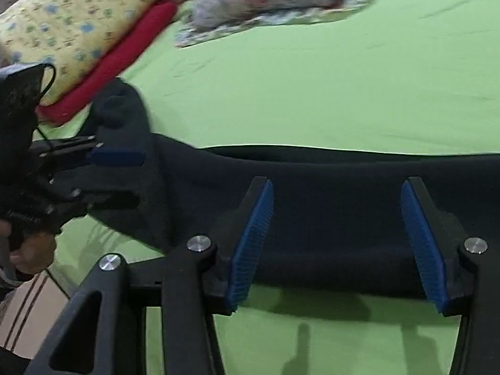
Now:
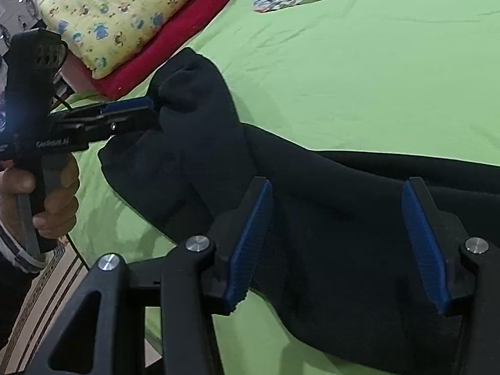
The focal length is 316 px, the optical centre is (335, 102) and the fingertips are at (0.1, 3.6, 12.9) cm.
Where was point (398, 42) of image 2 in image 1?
[275, 68]
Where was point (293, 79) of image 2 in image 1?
[197, 102]
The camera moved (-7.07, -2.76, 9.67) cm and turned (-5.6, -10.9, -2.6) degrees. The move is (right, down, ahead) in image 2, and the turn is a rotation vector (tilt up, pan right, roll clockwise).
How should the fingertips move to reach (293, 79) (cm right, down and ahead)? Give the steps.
Same point in image 1: (197, 102)
Lens distortion: too large to triangulate
Depth ≈ 38.4 cm
Right of the camera = (x − centre x) × depth ÷ focal length = (293 − 335) × 38.4 ÷ 316 = -5.1 cm
Down from the camera = (y − centre y) × depth ÷ focal length = (79 − 102) × 38.4 ÷ 316 = -2.8 cm
From the fingertips = (right, down, depth) − fingertips = (-5.1, -2.8, 38.4) − (0.1, 3.6, 12.9) = (-5.2, -6.4, 25.5) cm
Between the fingers? no
